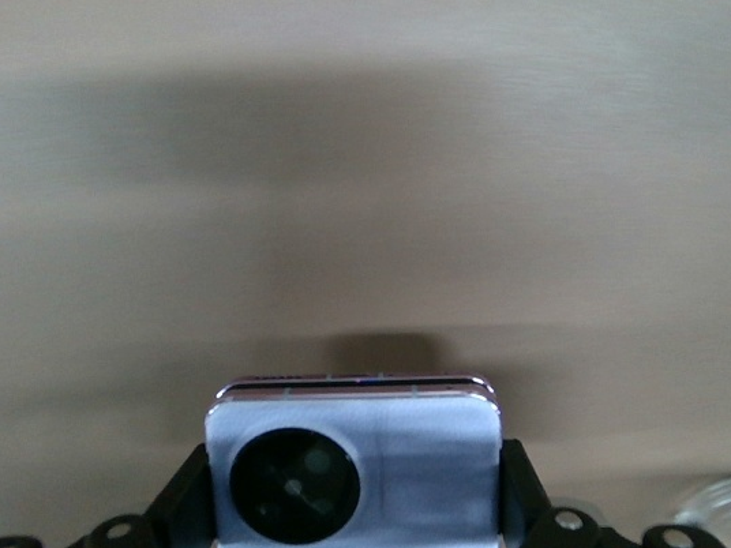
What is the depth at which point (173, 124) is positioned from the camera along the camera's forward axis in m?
0.149

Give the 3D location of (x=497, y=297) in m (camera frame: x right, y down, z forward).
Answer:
(0.040, 0.007, 0.157)

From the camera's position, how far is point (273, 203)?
0.153 m

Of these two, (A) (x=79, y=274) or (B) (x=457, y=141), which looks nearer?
(B) (x=457, y=141)

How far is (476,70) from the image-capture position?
139 mm

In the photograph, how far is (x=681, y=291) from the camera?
5.97 inches

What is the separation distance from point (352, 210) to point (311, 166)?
1.7 centimetres

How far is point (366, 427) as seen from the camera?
0.129 m

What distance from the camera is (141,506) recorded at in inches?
7.48

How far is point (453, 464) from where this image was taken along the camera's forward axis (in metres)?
0.129

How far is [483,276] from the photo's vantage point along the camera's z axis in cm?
15.5

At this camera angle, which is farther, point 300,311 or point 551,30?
point 300,311

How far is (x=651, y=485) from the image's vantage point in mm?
172

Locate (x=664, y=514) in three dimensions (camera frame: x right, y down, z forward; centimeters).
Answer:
(10.2, 8.2, 17.5)

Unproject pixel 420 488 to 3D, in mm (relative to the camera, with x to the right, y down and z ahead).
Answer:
(14, 53, 131)

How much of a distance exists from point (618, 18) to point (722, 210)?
0.062 m

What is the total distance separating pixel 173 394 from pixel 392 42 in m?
0.127

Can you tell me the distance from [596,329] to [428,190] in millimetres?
67

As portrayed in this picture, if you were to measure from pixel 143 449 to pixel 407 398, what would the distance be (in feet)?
0.339

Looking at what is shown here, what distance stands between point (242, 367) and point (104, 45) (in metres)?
0.100

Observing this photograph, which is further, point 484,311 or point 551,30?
point 484,311
